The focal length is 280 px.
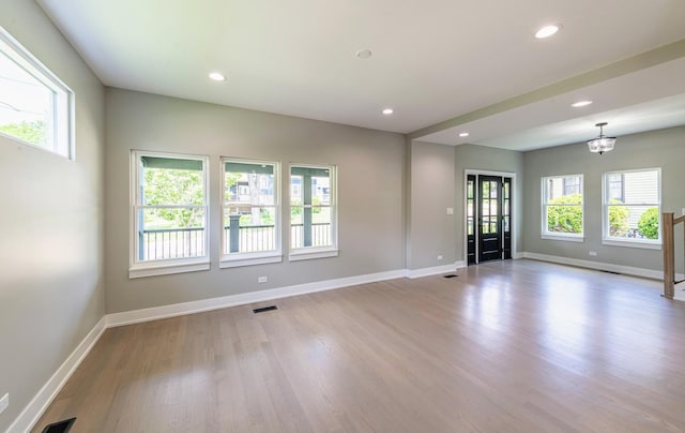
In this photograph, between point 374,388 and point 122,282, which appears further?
point 122,282

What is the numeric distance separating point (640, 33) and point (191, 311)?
17.5 ft

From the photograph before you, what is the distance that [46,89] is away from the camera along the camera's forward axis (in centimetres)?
218

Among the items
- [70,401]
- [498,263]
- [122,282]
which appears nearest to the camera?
[70,401]

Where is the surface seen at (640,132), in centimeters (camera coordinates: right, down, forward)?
(582, -164, 540)

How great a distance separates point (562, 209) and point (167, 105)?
27.5 ft

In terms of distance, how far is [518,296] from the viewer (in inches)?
168

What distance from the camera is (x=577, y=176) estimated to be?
21.2 feet

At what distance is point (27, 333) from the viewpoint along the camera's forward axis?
1.79 m

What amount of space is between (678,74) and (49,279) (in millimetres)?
5586

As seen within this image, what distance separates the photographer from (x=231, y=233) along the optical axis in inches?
158

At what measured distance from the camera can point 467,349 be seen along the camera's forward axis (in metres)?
2.70

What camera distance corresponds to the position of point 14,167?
1.69 metres

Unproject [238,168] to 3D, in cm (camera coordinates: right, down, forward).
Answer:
(-153, -70, 405)

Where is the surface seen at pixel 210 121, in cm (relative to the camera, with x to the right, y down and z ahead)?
(-179, -129, 375)

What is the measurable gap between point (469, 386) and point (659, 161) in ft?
20.7

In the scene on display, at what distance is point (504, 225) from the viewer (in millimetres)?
7199

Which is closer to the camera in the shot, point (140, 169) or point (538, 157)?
point (140, 169)

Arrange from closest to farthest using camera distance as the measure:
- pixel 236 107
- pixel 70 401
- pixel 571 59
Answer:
1. pixel 70 401
2. pixel 571 59
3. pixel 236 107

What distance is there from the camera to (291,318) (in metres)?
3.46

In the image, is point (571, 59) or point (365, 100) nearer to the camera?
point (571, 59)

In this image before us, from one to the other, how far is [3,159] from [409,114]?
4.13 meters

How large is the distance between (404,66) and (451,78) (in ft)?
2.03
